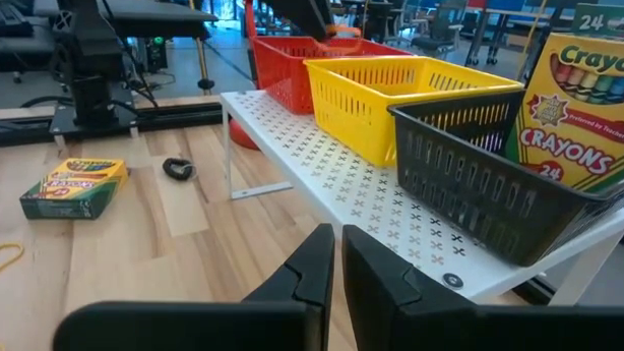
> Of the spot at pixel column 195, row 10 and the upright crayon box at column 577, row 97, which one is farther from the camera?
Probably the spot at pixel column 195, row 10.
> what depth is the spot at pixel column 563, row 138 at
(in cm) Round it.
Roughly 21 cm from the viewpoint.
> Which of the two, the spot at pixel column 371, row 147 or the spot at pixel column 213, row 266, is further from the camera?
Looks like the spot at pixel column 213, row 266.
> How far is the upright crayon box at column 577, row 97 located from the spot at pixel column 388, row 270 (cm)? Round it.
Roughly 21 cm.
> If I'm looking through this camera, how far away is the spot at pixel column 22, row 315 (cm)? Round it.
About 26 cm from the camera.
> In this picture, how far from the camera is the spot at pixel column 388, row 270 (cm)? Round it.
Depth: 7 cm.
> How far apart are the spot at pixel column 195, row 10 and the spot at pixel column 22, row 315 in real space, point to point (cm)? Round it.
They're about 108 cm apart.
